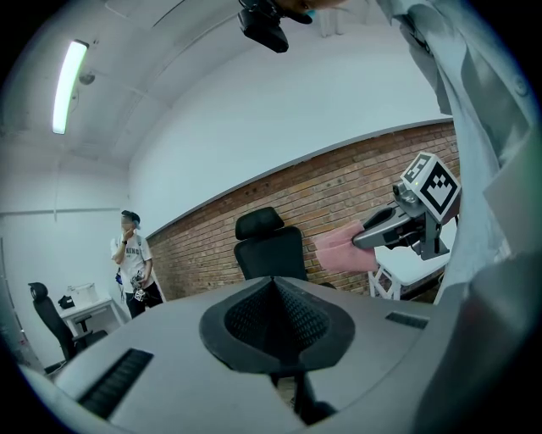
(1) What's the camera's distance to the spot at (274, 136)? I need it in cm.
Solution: About 86.3 cm.
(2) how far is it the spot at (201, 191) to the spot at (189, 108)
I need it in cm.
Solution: Roughly 116.2 cm in a straight line.
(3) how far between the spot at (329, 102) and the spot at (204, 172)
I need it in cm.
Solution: They're about 118.9 cm apart.
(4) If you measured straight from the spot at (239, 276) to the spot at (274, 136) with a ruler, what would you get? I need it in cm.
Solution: About 129.1 cm apart.
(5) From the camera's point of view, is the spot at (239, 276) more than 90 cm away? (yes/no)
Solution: Yes
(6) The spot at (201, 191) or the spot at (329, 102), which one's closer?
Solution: The spot at (329, 102) is closest.
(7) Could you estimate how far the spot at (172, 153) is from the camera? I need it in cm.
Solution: Roughly 126.4 cm.
